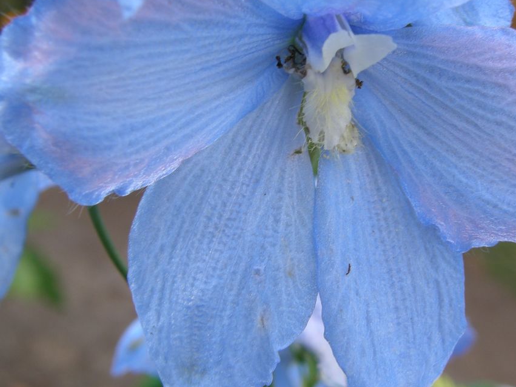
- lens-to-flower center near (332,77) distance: 0.10 m
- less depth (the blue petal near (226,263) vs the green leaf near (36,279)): the blue petal
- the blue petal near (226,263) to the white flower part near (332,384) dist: 0.03 m
